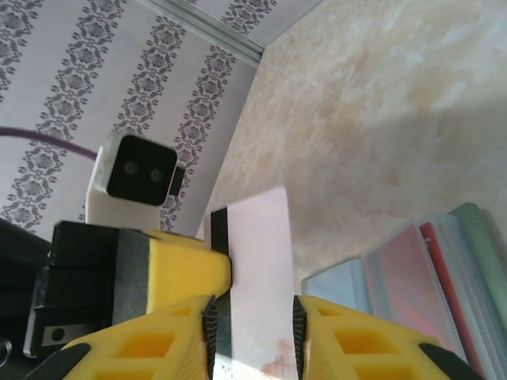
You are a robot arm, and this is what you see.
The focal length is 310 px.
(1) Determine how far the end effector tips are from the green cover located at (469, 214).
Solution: Looks like 14 cm.
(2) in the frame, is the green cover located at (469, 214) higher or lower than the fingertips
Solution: The green cover located at (469, 214) is higher in the frame.
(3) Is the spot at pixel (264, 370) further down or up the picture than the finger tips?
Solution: In the picture, the spot at pixel (264, 370) appears further down.
